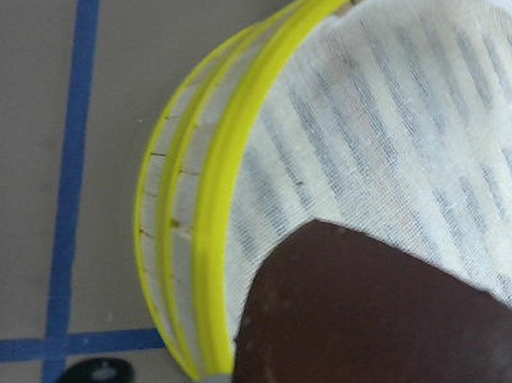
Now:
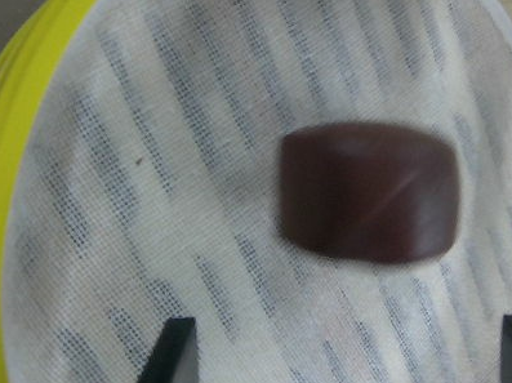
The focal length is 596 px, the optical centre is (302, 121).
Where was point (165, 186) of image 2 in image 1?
[303, 208]
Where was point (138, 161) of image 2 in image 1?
[284, 190]
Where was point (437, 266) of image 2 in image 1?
out of view
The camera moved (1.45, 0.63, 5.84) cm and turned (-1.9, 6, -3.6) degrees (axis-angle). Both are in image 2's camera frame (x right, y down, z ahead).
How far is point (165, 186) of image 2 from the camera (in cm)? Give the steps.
In image 1: (303, 208)
Lens distortion: small
Without the rotation = (303, 208) rotated by (1.9, -6, 3.6) degrees = (236, 186)
Disparity in x = 236 - 165 = 71 px
Pixels from centre = 236 - 302 = -66 px
Depth = (focal length * move right - pixels from centre * move ahead) / disparity = (596 * 1.45 - (-66) * 5.84) / 71 = (864.2 - (-385.44)) / 71 = 1249.64 / 71 = 17.6 cm
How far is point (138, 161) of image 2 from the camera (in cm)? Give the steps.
In image 1: (284, 190)
Lens distortion: small
Without the rotation = (284, 190) rotated by (1.9, -6, 3.6) degrees = (218, 167)
Disparity in x = 218 - 138 = 80 px
Pixels from centre = 218 - 302 = -84 px
Depth = (focal length * move right - pixels from centre * move ahead) / disparity = (596 * 1.45 - (-84) * 5.84) / 80 = (864.2 - (-490.56)) / 80 = 1354.76 / 80 = 16.9 cm
